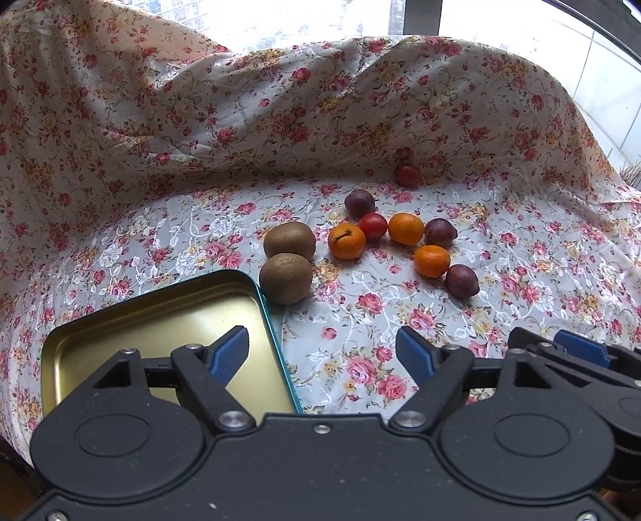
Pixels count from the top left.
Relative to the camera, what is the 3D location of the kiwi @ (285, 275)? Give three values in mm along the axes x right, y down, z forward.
[-36, 14, 288]

